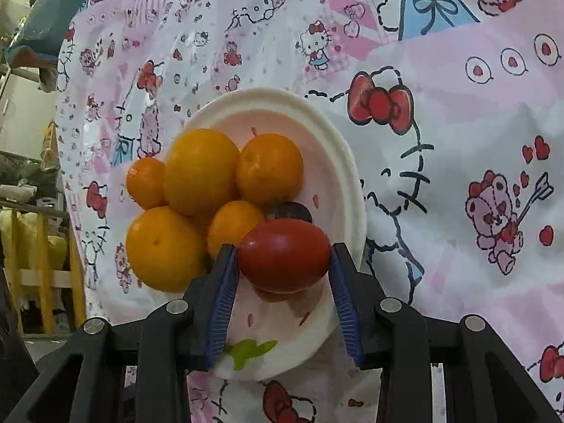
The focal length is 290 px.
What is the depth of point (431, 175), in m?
0.123
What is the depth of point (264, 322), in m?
0.171
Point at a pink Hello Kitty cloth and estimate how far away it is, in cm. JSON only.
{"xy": [476, 25], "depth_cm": 11.7}
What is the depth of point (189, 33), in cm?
25.6
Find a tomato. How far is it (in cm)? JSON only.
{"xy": [285, 255], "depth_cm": 11.0}
